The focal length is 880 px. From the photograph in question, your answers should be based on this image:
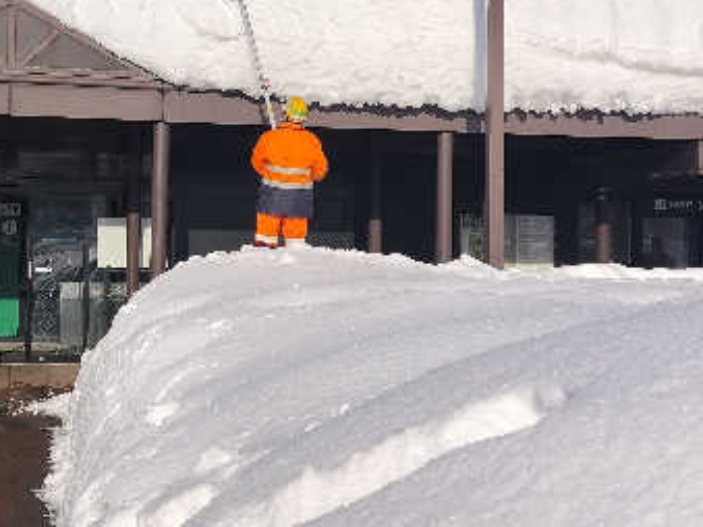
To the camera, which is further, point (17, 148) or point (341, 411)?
point (17, 148)

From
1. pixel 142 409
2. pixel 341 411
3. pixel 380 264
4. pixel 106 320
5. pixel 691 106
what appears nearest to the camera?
pixel 341 411

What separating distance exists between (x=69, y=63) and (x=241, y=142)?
11.4ft

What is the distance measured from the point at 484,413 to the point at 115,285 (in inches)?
426

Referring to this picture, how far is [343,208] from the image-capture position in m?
14.5

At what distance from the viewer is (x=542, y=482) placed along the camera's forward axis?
1553mm

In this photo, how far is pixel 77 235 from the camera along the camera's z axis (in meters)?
12.3

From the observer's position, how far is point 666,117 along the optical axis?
13.6 meters

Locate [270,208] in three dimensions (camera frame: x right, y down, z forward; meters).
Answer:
(-0.70, -0.47, 7.47)

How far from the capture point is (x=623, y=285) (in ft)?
16.4

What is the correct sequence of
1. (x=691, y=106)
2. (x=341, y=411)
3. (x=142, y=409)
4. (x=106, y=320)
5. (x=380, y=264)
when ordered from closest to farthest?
(x=341, y=411) → (x=142, y=409) → (x=380, y=264) → (x=106, y=320) → (x=691, y=106)

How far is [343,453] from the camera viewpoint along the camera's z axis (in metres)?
1.94

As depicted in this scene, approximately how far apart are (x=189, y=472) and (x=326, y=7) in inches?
433

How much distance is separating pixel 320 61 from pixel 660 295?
28.3 feet

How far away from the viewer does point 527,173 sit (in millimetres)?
15683

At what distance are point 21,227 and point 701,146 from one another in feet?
33.2

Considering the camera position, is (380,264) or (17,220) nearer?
(380,264)

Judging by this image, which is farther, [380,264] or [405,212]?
[405,212]

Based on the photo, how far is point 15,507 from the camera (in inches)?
207

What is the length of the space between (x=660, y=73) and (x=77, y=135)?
8761 mm

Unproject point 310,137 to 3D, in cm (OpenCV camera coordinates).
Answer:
(-37, -110, 764)

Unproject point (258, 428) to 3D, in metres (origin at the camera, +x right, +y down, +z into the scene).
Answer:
(-0.27, 0.47, 2.53)

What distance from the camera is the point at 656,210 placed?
1705 cm
